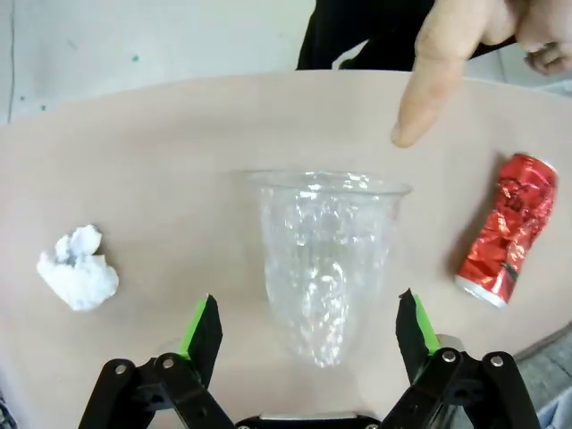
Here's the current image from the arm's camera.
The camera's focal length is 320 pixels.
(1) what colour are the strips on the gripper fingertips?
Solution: bright green
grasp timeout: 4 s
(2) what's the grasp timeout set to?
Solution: 4 s
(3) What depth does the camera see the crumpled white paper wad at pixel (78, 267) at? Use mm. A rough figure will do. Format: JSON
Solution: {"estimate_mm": 177}
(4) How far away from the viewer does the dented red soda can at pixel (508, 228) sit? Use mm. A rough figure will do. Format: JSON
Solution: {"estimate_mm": 213}
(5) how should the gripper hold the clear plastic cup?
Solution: Close gently with light force so the thin plastic doesn't buckle.
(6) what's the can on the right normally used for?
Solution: holding a drink
